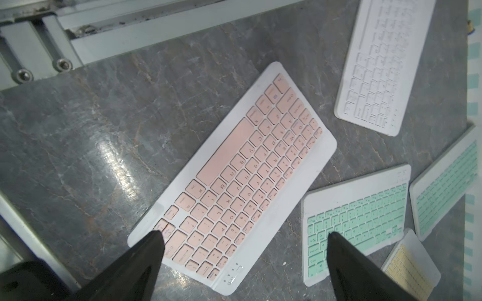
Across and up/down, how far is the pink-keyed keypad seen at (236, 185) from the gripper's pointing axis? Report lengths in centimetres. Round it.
Left by 1 cm, down by 4 cm.
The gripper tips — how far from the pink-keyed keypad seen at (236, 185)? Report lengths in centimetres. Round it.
10 cm.
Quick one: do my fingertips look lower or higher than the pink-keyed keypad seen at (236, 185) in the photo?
Lower.
